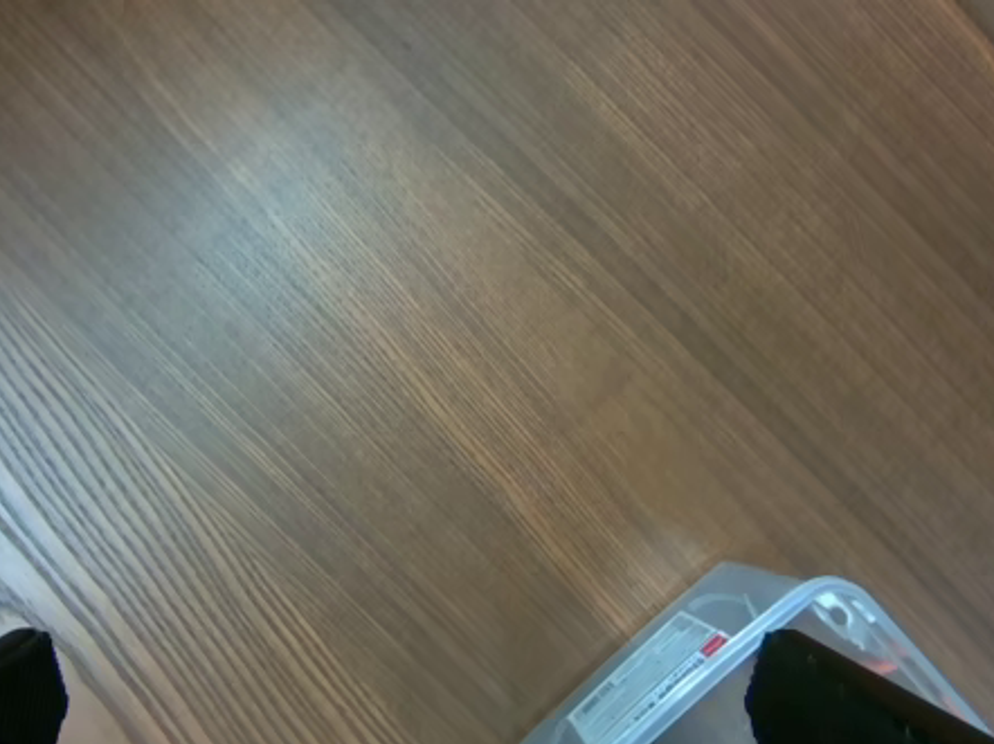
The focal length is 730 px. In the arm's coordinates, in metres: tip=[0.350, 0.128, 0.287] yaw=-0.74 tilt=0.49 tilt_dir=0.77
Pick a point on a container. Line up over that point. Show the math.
Container: at (644, 740)
Going straight down, the gripper lands at: (393, 485)
Error right in the picture ≈ 0.105 m
Error up in the picture ≈ -0.097 m
Picture right, in the arm's axes = (cos(yaw), sin(yaw)) = (cos(-0.74), sin(-0.74)) = (0.738, -0.674)
Picture up, in the arm's axes = (-sin(yaw), cos(yaw)) = (0.674, 0.738)
Move = error right · picture right + error up · picture up = 0.105 · (0.738, -0.674) + (-0.097) · (0.674, 0.738) = (0.012, -0.142) m
Goal = tip + move = (0.350, 0.128) + (0.012, -0.142) = (0.362, -0.014) m
Length of the move = √(0.012² + (-0.142)²) = 0.143 m
Lined up before moving (within 0.02 m)? 0.143 ≥ 0.02, so no
